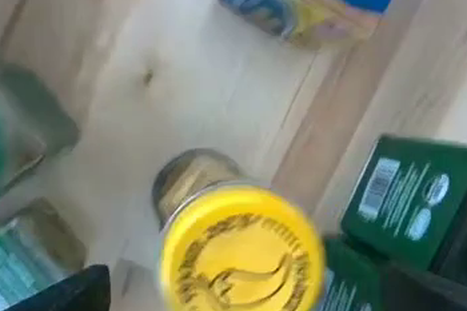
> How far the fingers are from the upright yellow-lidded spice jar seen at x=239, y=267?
0.024 meters
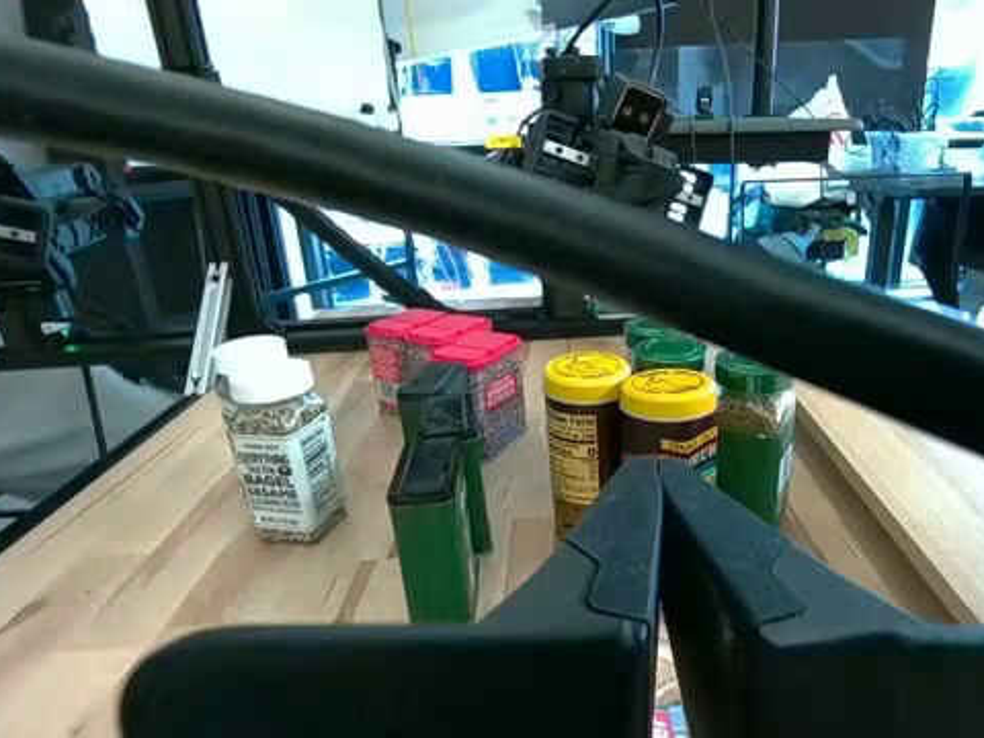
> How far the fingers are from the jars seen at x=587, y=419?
0.243 meters
